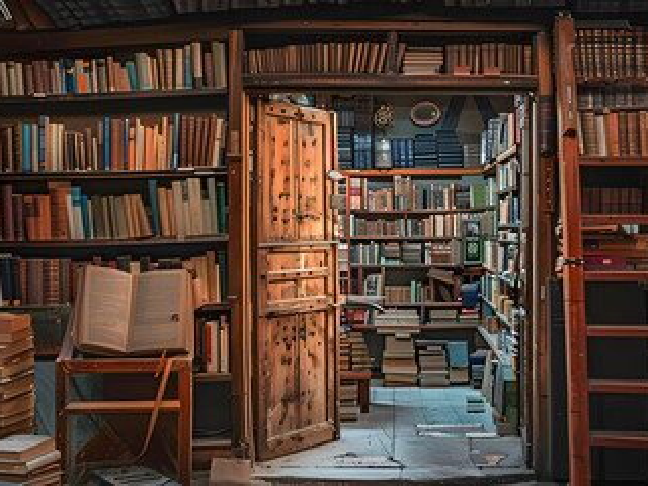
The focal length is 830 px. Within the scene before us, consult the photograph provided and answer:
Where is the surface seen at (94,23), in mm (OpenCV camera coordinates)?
(-1361, -1306, 4965)

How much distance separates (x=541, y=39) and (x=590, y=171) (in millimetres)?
815

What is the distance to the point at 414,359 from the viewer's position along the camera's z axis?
27.5 ft

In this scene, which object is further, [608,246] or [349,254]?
[349,254]

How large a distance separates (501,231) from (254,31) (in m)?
3.42

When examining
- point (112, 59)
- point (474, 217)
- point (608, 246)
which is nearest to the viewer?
point (608, 246)

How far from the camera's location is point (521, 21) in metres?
4.78

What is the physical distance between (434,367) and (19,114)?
482cm

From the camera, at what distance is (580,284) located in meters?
4.05

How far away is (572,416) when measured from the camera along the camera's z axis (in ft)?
13.2

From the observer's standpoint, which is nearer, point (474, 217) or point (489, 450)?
point (489, 450)

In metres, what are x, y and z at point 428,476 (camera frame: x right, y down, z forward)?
(0.61, 1.35, 4.76)

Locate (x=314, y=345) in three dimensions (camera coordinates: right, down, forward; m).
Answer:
(-0.06, 0.70, 5.62)

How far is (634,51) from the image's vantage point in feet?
14.2

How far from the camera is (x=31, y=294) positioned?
508cm

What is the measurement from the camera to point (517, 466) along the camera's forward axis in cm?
495

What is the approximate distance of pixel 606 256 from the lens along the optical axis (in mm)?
4222

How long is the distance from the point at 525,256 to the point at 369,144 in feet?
13.6

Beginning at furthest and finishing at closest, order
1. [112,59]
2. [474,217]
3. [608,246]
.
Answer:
[474,217], [112,59], [608,246]

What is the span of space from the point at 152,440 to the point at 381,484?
140 cm

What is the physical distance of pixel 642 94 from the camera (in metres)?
4.24

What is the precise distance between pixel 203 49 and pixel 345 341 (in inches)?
129

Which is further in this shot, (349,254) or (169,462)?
(349,254)
